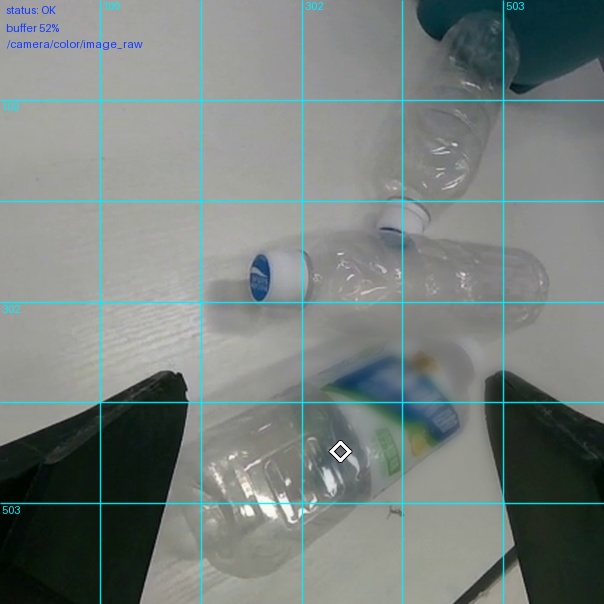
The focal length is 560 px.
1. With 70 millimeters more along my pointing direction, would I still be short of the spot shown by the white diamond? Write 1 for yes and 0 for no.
0
